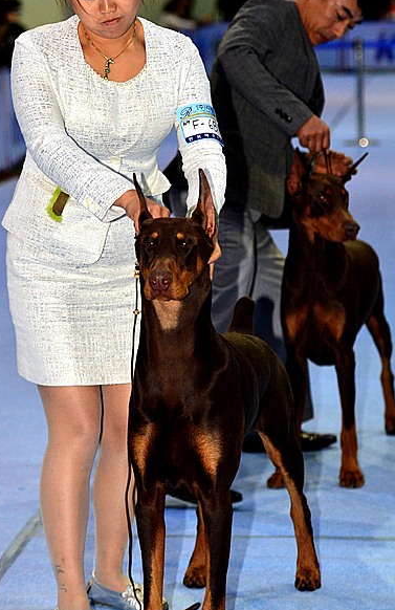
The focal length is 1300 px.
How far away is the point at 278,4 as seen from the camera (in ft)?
13.7

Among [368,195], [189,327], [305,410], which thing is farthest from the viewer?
[368,195]

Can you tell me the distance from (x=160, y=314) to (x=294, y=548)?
51.3 inches

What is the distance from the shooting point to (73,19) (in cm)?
300

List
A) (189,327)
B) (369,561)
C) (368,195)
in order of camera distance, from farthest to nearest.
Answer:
(368,195), (369,561), (189,327)

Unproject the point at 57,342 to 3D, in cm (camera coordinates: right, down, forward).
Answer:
(-33, 9, 301)

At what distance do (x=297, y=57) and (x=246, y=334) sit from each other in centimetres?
127

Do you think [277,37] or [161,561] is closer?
[161,561]

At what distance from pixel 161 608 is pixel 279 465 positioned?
0.60m

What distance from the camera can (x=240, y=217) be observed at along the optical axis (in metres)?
4.35

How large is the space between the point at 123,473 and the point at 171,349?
61cm

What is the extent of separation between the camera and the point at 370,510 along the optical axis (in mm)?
4046

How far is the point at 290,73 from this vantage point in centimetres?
423

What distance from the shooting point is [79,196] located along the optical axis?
107 inches

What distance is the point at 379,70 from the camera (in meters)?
24.1

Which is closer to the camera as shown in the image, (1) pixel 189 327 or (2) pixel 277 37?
(1) pixel 189 327

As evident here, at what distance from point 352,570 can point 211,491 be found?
0.96m

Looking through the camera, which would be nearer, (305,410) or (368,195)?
(305,410)

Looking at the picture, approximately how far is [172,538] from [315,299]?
0.91 meters

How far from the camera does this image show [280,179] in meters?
4.25

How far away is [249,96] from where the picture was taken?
404 cm

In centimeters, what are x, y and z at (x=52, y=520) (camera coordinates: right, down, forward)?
(-34, 51, 308)

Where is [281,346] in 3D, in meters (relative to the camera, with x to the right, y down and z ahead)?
(0.30, 0.15, 4.65)
